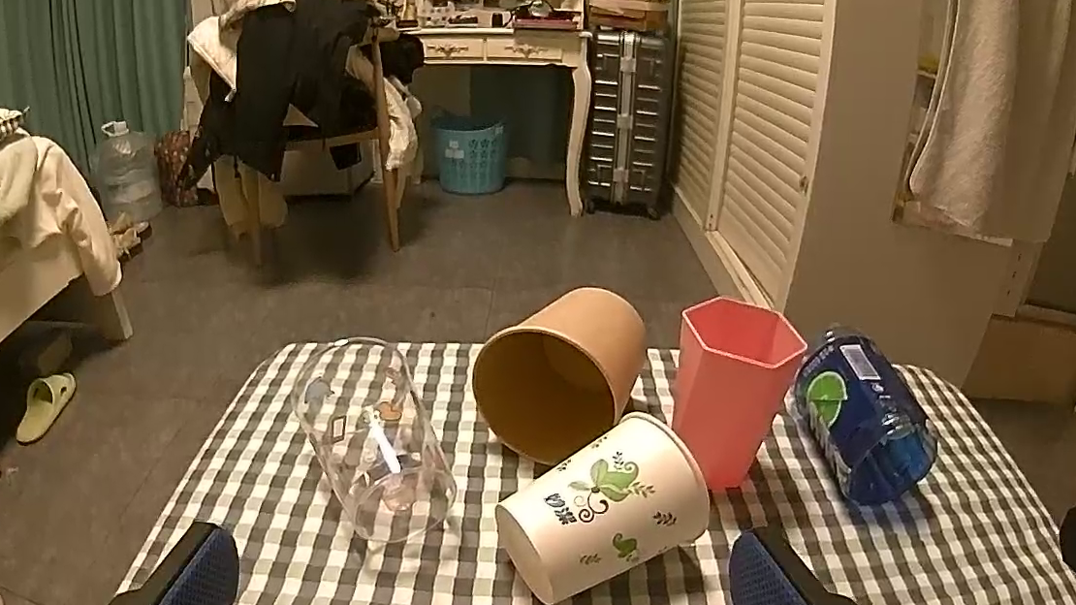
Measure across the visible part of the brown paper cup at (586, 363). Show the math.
Actual size ≈ 10.8 cm
Edges: (486, 422), (644, 330)
Size in the image = √((644 − 486)² + (422 − 330)²) = 183 px
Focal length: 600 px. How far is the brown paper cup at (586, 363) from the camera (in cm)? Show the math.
Depth = focal length × actual size ÷ size in the image = 600 × 10.8 ÷ 183 = 35.4 cm
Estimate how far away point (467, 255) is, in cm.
186.3
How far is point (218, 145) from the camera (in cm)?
152.7
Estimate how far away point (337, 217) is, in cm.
214.6
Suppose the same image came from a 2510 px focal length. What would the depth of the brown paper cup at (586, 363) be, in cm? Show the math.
Depth = focal length × actual size ÷ size in the image = 2510 × 10.8 ÷ 183 = 148.1 cm
